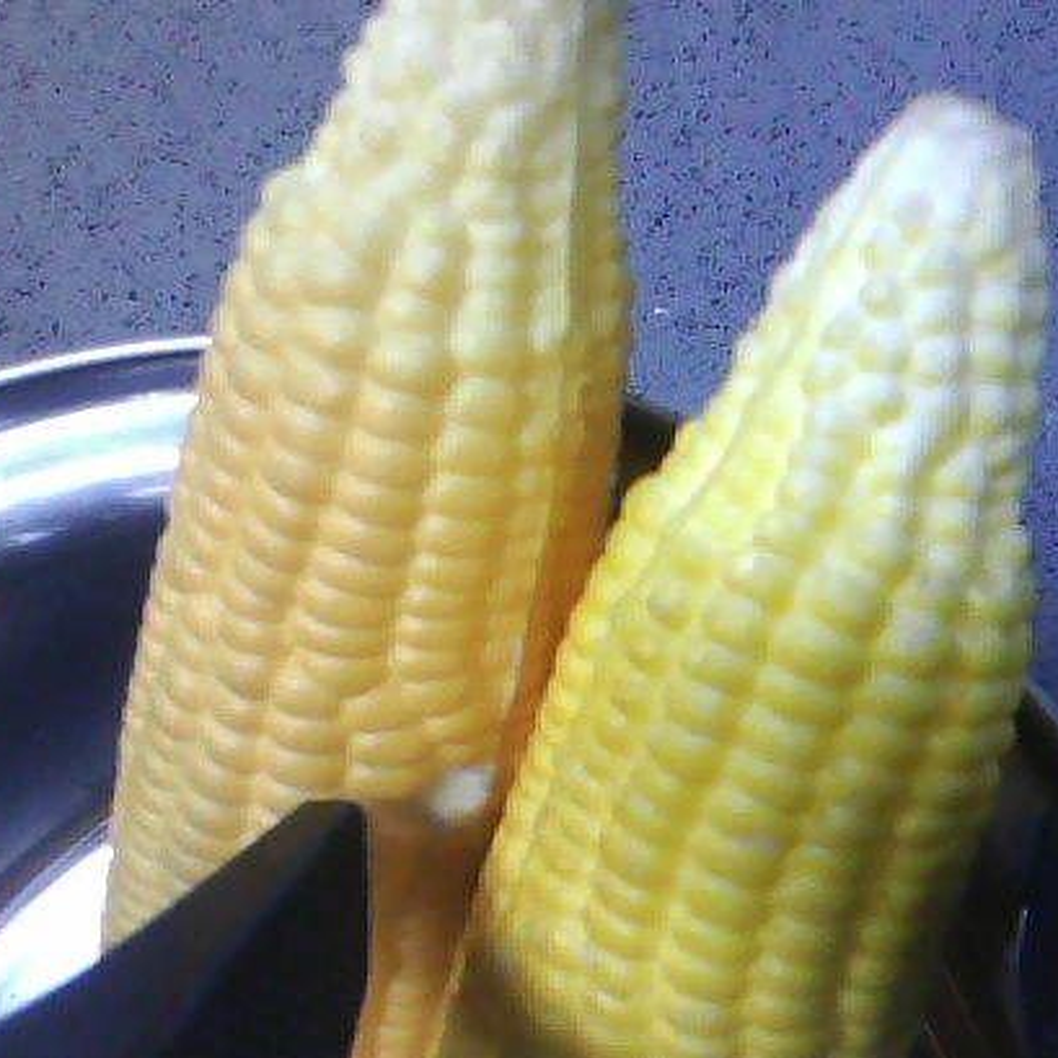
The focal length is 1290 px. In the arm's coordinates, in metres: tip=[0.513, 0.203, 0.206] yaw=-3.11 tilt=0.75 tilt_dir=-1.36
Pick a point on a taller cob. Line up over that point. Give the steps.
Taller cob: at (402, 495)
Spot straight below the gripper: (707, 896)
Gap right in the image ~ -0.024 m
Gap up in the image ~ 0.031 m
Image right, in the arm's axes = (cos(yaw), sin(yaw)) = (cos(-3.11), sin(-3.11)) = (-1.000, -0.032)
Image up, in the arm's axes = (-sin(yaw), cos(yaw)) = (0.032, -1.000)
Move = gap right * image right + gap up * image up = -0.024 * (-1.000, -0.032) + 0.031 * (0.032, -1.000) = (0.025, -0.030) m
Goal = tip + move = (0.513, 0.203) + (0.025, -0.030) = (0.538, 0.173) m
Distance to move = sqrt(0.025**2 + (-0.030)**2) = 0.039 m
Already lined up (within 0.02 m)? 0.039 >= 0.02, so no
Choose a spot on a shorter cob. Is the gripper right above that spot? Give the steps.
Shorter cob: at (777, 751)
Spot straight below the gripper: (707, 896)
Gap right in the image ~ 0.008 m
Gap up in the image ~ 0.008 m
Image right, in the arm's axes = (cos(yaw), sin(yaw)) = (cos(-3.11), sin(-3.11)) = (-1.000, -0.032)
Image up, in the arm's axes = (-sin(yaw), cos(yaw)) = (0.032, -1.000)
Move = gap right * image right + gap up * image up = 0.008 * (-1.000, -0.032) + 0.008 * (0.032, -1.000) = (-0.008, -0.008) m
Goal = tip + move = (0.513, 0.203) + (-0.008, -0.008) = (0.505, 0.195) m
Distance to move = sqrt((-0.008)**2 + (-0.008)**2) = 0.011 m
Lined up (within 0.02 m)? 0.011 < 0.02, so yes
